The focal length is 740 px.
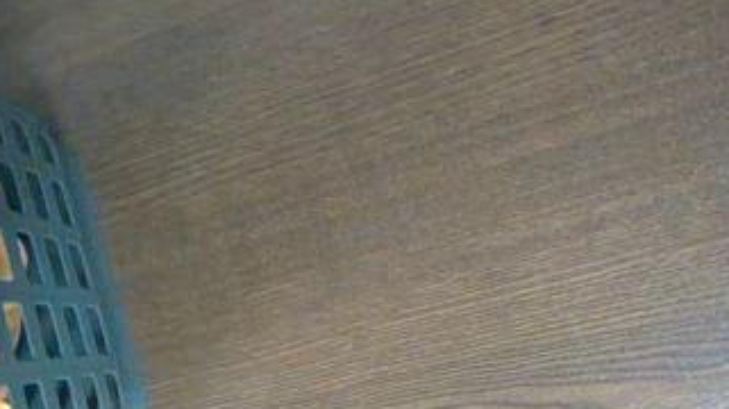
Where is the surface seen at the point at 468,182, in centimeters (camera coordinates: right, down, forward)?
(5.5, -1.1, 39.1)

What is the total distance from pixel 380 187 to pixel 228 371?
13.3cm

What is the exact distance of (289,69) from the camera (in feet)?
1.384

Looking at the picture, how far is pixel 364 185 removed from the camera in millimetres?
403

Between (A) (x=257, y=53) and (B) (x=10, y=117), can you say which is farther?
(A) (x=257, y=53)

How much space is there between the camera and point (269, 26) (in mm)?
428

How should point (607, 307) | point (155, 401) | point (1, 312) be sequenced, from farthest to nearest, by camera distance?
1. point (155, 401)
2. point (607, 307)
3. point (1, 312)

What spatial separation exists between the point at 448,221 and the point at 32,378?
214 mm

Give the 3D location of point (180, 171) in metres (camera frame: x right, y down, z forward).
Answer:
(-0.108, -0.019, 0.429)

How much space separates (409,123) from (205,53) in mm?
131

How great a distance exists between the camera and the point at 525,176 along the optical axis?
1.262 ft

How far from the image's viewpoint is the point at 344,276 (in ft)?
1.311

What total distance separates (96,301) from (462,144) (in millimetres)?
215

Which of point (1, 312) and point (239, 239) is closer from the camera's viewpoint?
point (1, 312)

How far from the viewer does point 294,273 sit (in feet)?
1.332

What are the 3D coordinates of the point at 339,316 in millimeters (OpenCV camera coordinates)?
(-14, 61, 397)

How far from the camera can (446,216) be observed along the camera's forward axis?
39.1 centimetres

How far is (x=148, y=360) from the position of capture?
0.419m

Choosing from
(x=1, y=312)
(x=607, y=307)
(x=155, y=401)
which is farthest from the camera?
(x=155, y=401)

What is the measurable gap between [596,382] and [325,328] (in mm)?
142

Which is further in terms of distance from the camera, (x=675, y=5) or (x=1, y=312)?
(x=675, y=5)

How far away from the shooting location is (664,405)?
0.356 metres

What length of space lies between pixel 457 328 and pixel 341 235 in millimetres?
80
